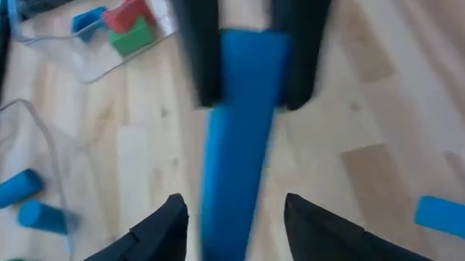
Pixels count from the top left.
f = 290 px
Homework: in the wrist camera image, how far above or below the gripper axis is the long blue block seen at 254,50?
0.057 meters up
